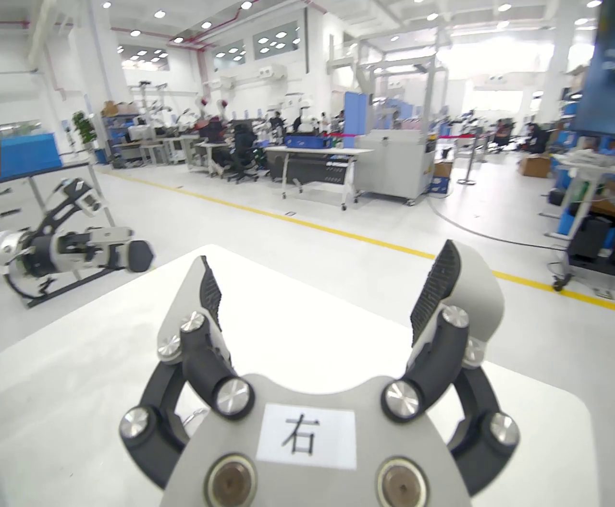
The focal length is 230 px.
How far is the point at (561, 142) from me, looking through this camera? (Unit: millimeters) The camera is 3915 mm from the point at (561, 142).
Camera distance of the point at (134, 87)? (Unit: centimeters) Somewhere near 463 cm.
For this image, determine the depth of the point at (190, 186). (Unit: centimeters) Looks like 420 cm.
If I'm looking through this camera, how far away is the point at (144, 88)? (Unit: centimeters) 479 cm, roughly.
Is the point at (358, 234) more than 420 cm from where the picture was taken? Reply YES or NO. NO.
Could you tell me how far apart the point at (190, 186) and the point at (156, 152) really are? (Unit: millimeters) The distance is about 2019 mm.
